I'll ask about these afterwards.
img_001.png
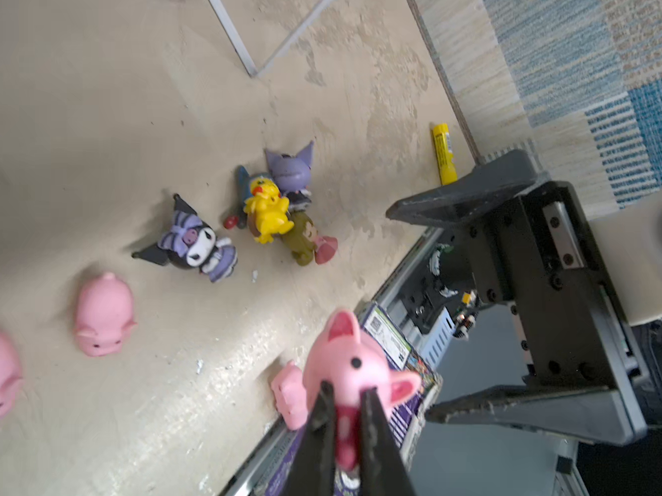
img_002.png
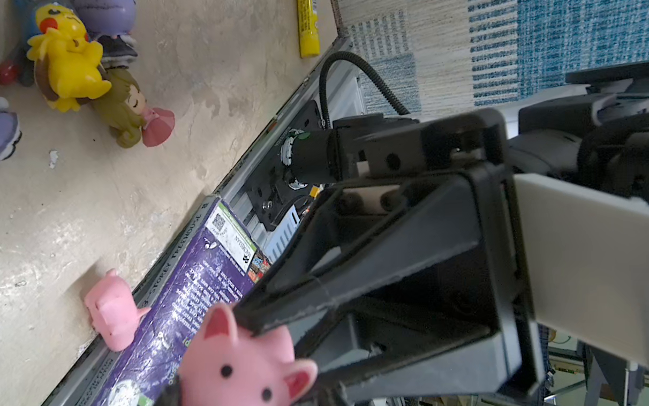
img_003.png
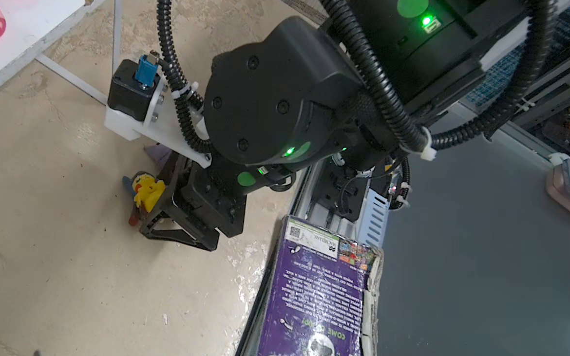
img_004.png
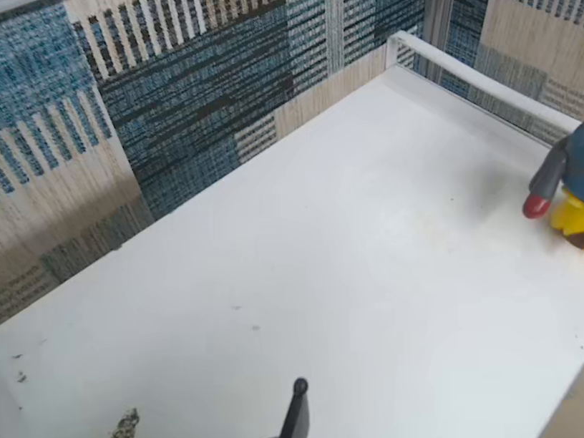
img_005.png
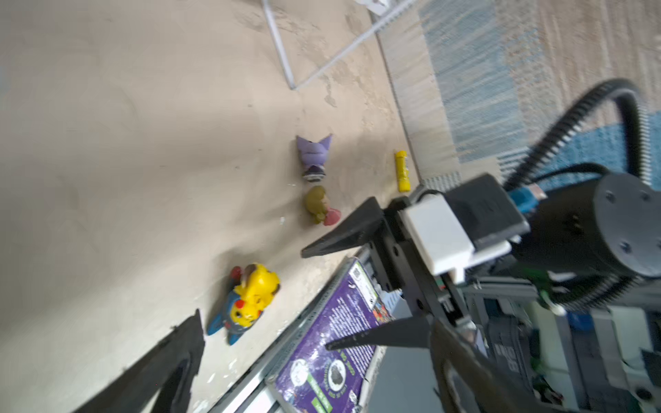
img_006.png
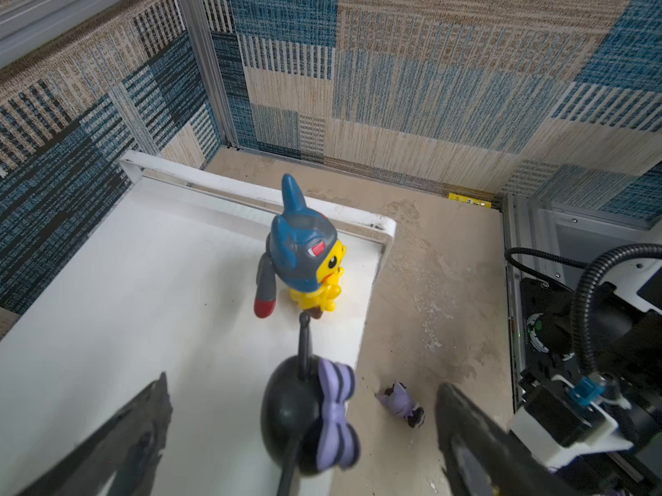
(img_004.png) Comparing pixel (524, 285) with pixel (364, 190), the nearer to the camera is pixel (524, 285).
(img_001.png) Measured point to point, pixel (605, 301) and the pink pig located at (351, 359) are 14.5 cm apart.
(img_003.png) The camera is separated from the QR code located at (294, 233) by 41.6 cm.
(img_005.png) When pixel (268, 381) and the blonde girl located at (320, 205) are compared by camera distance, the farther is the blonde girl located at (320, 205).
